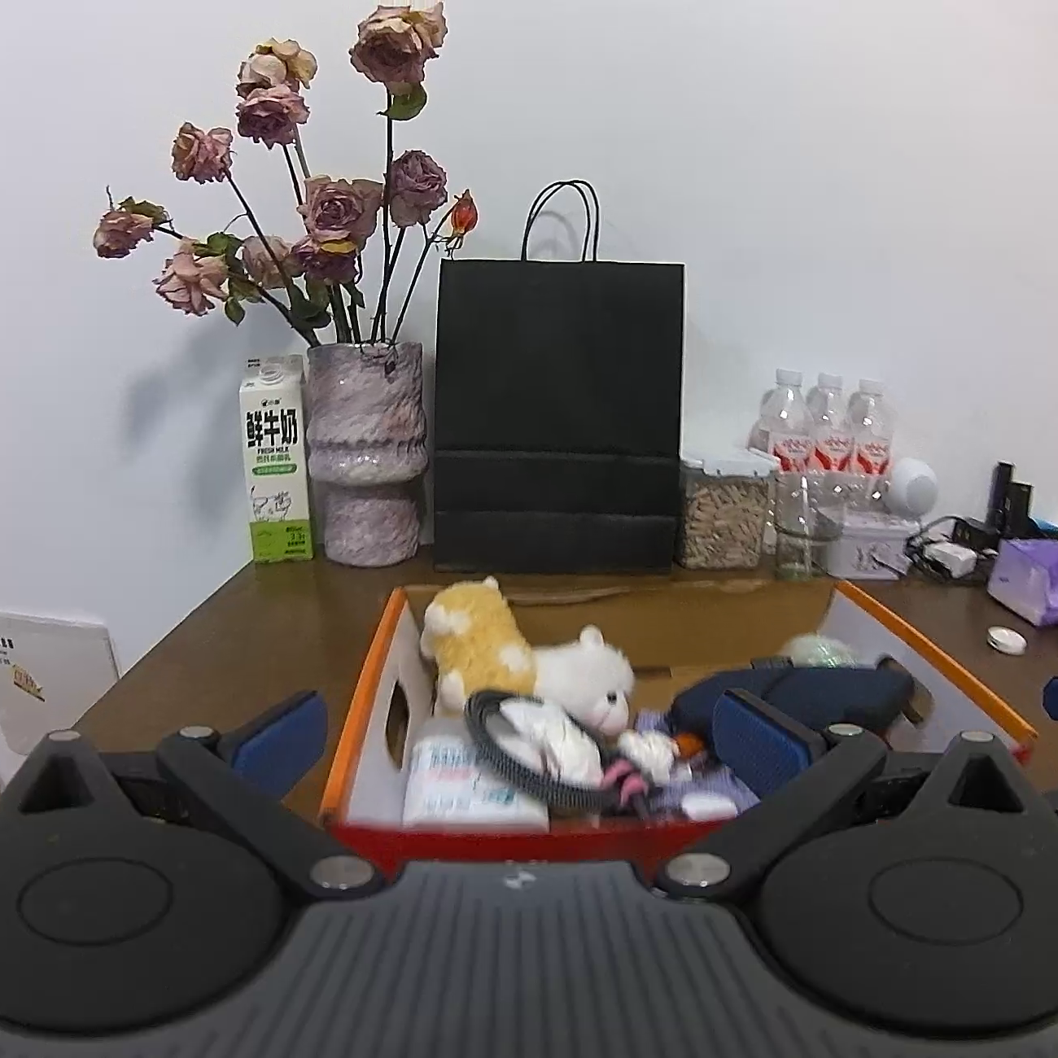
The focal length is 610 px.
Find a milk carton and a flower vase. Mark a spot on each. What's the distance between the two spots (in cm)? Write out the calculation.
Milk carton: at (271, 387), depth: about 61.4 cm
Flower vase: at (365, 391), depth: about 58.8 cm
Offset across the image: about 11.9 cm
Depth offset = 61.4 - 58.8 = 2.6 cm
Straight-line distance = sqrt(offset across the image^2 + depth offset^2) = sqrt(11.9^2 + 2.6^2) = 12.2 cm
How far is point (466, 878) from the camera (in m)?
0.059
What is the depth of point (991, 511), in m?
0.730
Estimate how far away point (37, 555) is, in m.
0.780
